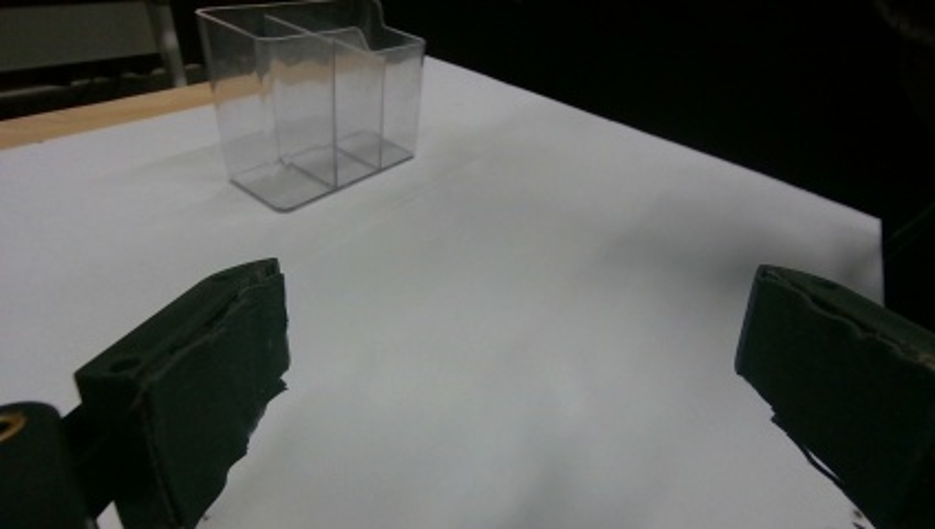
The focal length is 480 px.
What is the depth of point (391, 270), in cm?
26.7
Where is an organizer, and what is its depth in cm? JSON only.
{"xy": [314, 71], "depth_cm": 26.5}
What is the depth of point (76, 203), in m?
0.273
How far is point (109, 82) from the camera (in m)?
1.718
